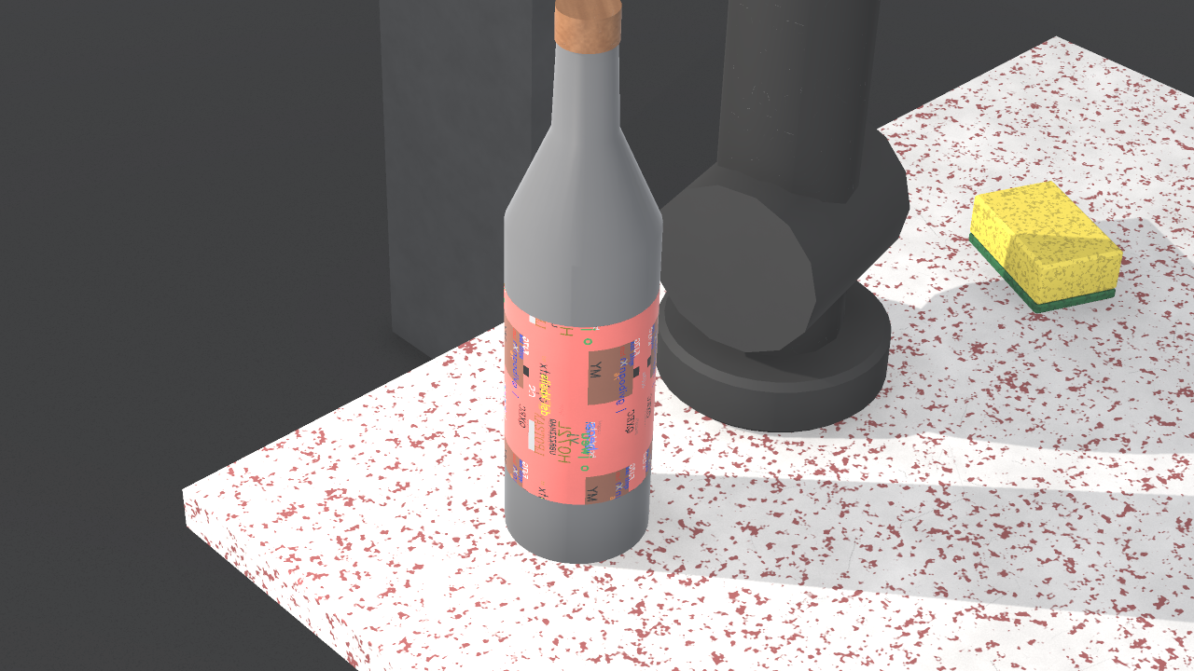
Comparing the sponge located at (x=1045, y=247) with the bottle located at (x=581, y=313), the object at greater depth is the sponge.
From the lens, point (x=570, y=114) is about 1.0 meters away.
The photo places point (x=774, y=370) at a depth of 1.2 meters.
